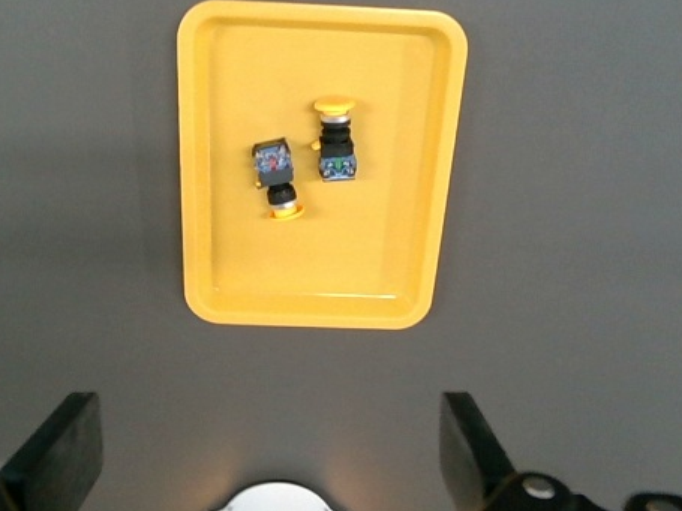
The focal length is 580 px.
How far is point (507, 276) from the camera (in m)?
0.645
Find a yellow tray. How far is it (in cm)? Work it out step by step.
Location: (326, 298)
Opposite edges: (313, 326), (323, 4)
Size in pixels = sqrt((323 - 313)^2 + (326 - 4)^2) = 322 px
Real size: about 33.6 cm
Depth = focal length * real size / size in pixels = 580 * 33.6 / 322 = 60.5 cm
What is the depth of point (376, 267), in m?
0.639
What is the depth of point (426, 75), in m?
0.566
